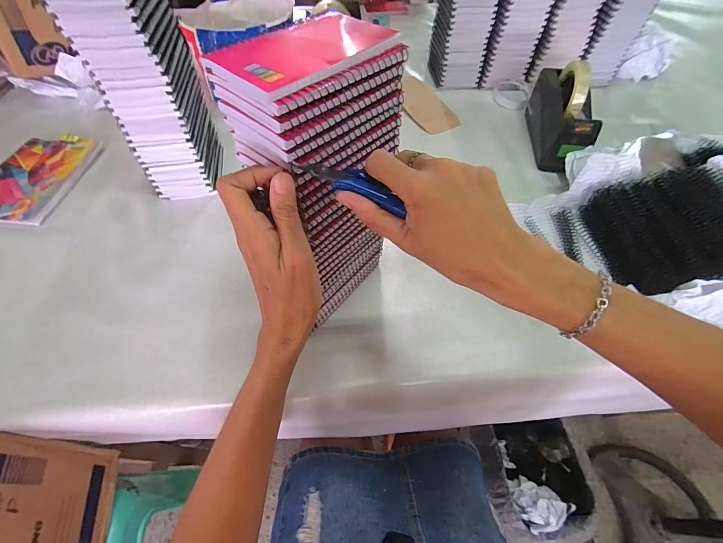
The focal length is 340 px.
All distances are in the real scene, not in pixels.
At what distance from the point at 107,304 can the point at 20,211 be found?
0.788 ft

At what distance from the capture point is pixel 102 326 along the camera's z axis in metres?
0.432

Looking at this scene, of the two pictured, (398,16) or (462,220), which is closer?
(462,220)

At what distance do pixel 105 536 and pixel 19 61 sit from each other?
822mm

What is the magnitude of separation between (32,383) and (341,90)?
470mm

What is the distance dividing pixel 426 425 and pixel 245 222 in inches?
14.95

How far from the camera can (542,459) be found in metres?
0.794

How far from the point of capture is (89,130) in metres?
0.655

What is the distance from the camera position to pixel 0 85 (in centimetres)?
71.3

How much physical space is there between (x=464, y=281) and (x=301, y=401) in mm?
249

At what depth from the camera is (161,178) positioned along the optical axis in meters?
0.530

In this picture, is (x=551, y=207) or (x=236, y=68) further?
(x=551, y=207)

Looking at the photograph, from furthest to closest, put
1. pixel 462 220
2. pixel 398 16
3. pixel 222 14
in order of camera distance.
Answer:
pixel 398 16 → pixel 222 14 → pixel 462 220

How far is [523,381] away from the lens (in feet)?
1.339

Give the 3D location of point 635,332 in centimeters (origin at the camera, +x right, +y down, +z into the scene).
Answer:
(16.5, 3.6, 20.3)

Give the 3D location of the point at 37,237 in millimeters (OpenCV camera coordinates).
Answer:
(-480, -50, 498)

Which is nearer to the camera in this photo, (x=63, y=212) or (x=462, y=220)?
(x=462, y=220)

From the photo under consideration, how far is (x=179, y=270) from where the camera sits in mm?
480

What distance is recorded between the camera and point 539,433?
0.834 metres

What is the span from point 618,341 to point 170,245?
21.16 inches

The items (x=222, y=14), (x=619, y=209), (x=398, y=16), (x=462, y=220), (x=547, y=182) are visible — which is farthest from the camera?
(x=398, y=16)

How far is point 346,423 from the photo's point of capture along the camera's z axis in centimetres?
44.0

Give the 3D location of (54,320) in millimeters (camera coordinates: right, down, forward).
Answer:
(-394, 63, 432)
